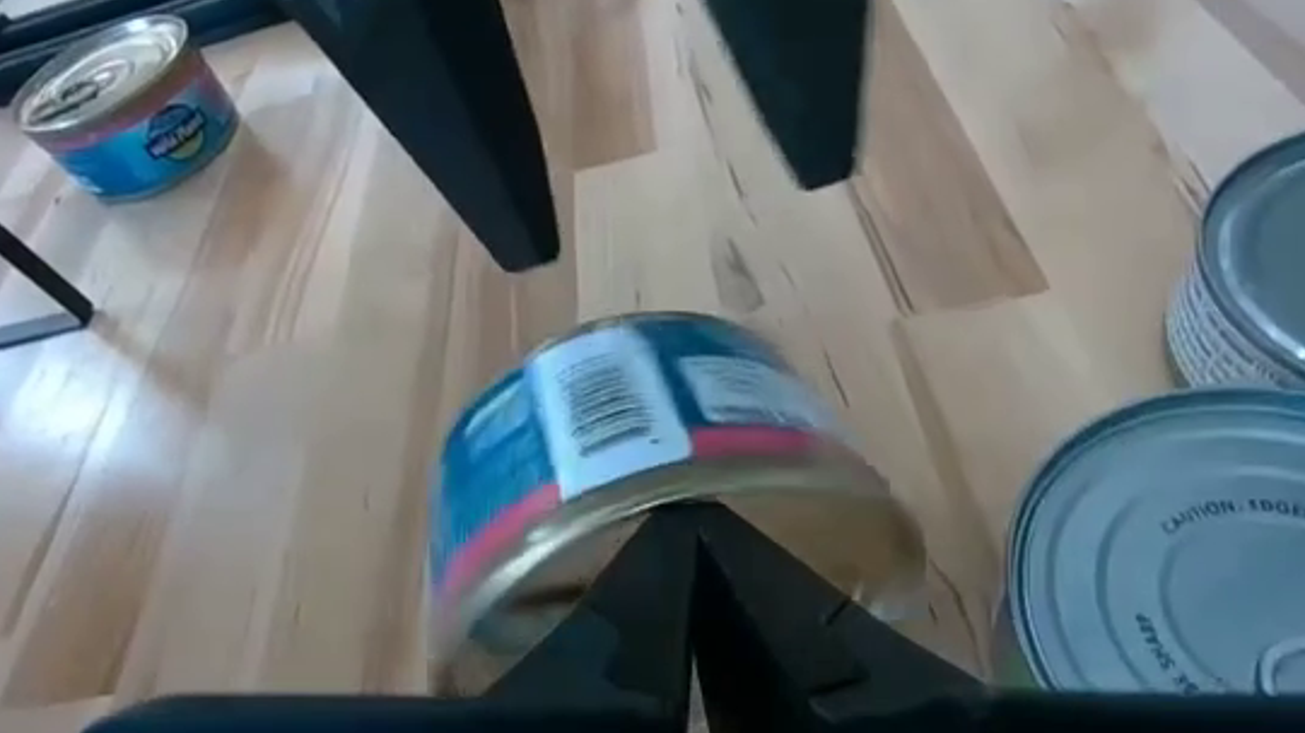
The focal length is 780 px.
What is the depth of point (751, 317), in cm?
23.0
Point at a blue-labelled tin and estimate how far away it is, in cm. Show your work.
Position in the image: (124, 107)
Endpoints: (53, 157), (206, 65)
Span in the image = √((206 - 53)² + (157 - 65)²) = 179 px
Physical span ≈ 7.7 cm
Distance from the camera = focal length · physical span / span in the image = 780 · 7.7 / 179 = 33.6 cm
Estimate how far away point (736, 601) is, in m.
0.077
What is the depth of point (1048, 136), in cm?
24.2
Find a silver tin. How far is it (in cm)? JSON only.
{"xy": [1298, 215], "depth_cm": 16.8}
